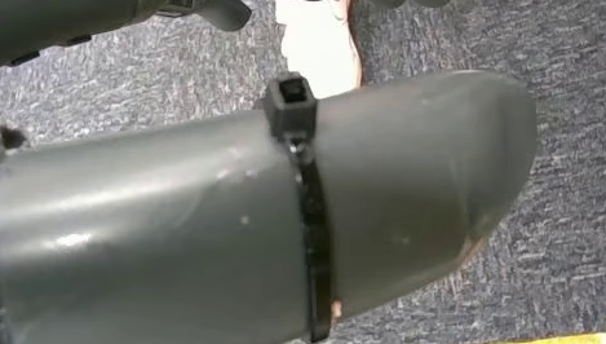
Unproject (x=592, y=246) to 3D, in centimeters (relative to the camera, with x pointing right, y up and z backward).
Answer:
(28.7, -7.3, -55.4)

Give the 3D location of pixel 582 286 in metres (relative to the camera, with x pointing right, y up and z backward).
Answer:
(0.272, -0.111, -0.549)

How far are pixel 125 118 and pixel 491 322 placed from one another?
0.622m

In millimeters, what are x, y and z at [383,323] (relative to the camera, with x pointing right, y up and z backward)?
(88, -165, -625)

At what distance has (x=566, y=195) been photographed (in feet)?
1.893

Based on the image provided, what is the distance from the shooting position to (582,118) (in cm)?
59.0

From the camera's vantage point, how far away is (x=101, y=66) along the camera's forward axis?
37.61 inches

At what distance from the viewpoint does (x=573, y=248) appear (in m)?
0.561

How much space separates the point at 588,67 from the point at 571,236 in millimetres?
188

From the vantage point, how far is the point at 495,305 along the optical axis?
57.9 centimetres

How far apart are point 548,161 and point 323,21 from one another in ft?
1.059

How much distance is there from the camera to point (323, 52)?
71.2 cm

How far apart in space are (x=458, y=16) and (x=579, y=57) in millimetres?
155

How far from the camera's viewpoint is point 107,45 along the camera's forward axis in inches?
38.08

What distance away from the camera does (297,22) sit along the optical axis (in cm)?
72.4

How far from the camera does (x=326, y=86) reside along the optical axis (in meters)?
0.712
